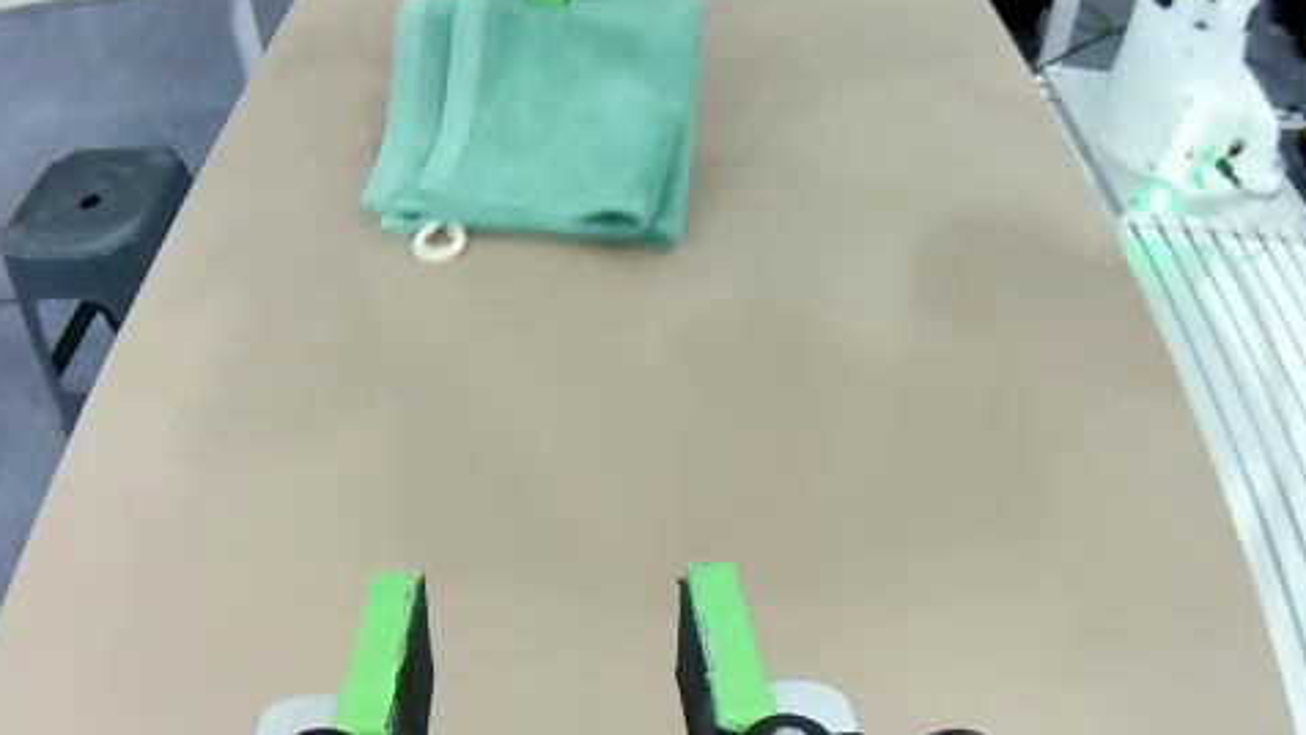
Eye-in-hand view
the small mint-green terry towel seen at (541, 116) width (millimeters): 187
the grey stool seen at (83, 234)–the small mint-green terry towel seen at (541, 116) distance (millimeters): 1014
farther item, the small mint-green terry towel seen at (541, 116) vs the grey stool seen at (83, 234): grey stool
